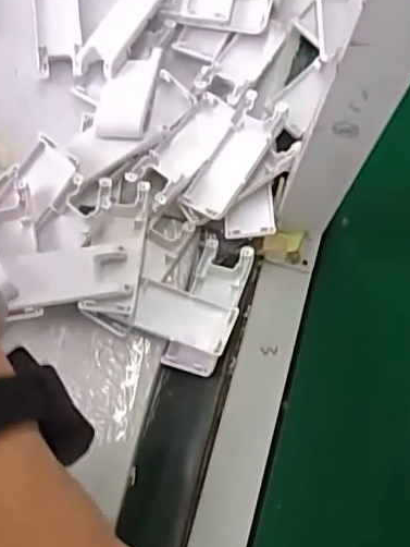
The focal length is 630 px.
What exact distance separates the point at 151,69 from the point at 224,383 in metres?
0.27

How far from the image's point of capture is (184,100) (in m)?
0.52

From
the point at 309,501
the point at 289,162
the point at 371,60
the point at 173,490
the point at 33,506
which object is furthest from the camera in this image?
the point at 309,501

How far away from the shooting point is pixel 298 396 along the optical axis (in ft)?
1.92

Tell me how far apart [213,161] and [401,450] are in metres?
0.30

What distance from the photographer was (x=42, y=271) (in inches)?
17.92

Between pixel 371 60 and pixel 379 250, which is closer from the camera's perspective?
pixel 371 60

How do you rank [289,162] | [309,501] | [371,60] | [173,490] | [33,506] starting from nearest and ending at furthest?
1. [33,506]
2. [371,60]
3. [173,490]
4. [289,162]
5. [309,501]

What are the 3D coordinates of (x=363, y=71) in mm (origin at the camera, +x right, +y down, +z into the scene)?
(82, -103, 335)

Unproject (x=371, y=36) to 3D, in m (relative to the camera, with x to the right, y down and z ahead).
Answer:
(0.081, -0.114, 0.316)

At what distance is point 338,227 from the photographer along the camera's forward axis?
0.53 metres

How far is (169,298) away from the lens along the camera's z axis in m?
0.47

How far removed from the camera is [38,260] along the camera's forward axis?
45.7cm

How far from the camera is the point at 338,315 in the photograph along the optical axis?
0.57 meters

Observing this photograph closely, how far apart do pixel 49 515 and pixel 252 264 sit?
0.27 meters

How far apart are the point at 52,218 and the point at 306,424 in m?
0.30

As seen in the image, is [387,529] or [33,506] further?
[387,529]

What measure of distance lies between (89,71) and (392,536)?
47.6 cm

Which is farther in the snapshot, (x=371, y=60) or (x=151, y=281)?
(x=151, y=281)

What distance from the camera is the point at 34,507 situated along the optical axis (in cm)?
26.9

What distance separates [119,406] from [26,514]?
19.0 cm

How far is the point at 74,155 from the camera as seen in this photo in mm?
490

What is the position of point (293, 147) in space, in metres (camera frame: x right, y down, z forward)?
(0.068, -0.096, 0.497)
